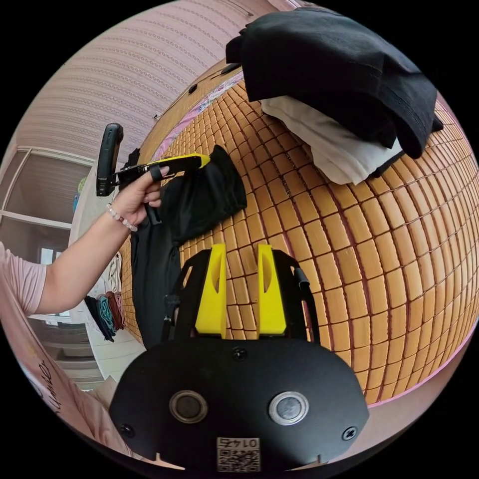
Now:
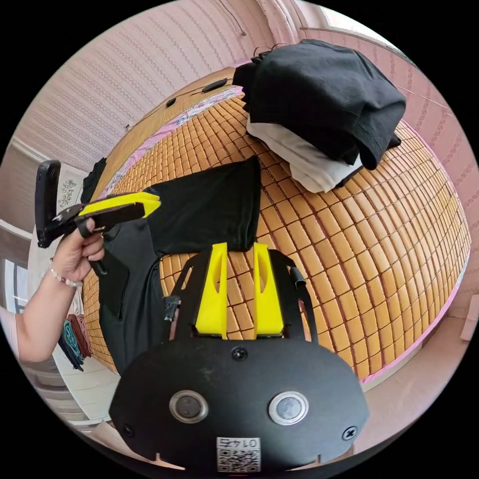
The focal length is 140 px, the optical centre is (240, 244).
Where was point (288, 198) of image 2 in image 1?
[308, 190]
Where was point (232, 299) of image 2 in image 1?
[239, 298]
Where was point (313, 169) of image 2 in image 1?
[337, 153]
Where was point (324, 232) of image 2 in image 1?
[349, 238]
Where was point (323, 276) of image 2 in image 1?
[338, 292]
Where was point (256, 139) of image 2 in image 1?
[274, 118]
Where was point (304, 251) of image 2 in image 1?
[321, 257]
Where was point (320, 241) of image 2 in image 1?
[343, 248]
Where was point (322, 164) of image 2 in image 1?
[349, 146]
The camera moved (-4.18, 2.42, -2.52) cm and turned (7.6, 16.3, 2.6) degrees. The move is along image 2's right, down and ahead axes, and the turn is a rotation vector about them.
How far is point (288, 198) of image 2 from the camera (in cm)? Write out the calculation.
Match in image 1: (308, 190)
Lens distortion: too large to triangulate
Estimated depth ≈ 21.4 cm
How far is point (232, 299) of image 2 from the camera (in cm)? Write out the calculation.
Match in image 1: (239, 298)
Lens distortion: small
Without the rotation = (239, 298) rotated by (-7.6, -16.3, -2.6) degrees = (200, 325)
Disparity in x = 200 − 232 = -32 px
Pixels from centre = 200 − 240 = -40 px
Depth = (focal length × move right − pixels from centre × move ahead) / disparity = (140 × (-4.18) − (-40) × (-2.52)) / (-32) = (-585.2 − 100.8) / (-32) = -686 / (-32) = 21.4 cm
